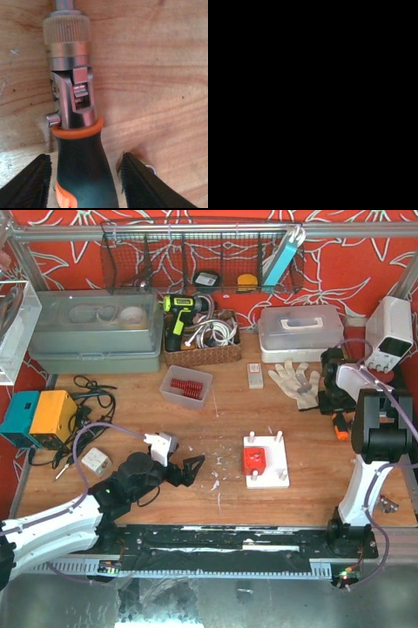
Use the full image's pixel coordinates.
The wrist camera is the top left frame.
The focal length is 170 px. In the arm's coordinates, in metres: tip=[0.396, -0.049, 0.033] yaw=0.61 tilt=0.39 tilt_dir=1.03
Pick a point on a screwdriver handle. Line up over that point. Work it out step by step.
Screwdriver handle: pixel (83, 169)
Spot straight below the gripper: (86, 161)
Gap right in the picture ≈ -0.005 m
Gap up in the picture ≈ 0.005 m (as if seen from straight overhead; perspective puts the point's pixel below the landing spot)
Picture right, in the arm's axes = (cos(yaw), sin(yaw)) = (cos(0.61), sin(0.61)) = (0.820, 0.573)
Picture up, in the arm's axes = (-sin(yaw), cos(yaw)) = (-0.573, 0.820)
Move = gap right × picture right + gap up × picture up = -0.005 × (0.820, 0.573) + 0.005 × (-0.573, 0.820) = (-0.007, 0.001) m
New position = tip + move = (0.396, -0.049) + (-0.007, 0.001) = (0.389, -0.048) m
Length of the move = √((-0.007)² + 0.001²) = 0.007 m
Lined up before moving (within 0.02 m)? 0.007 < 0.02, so yes
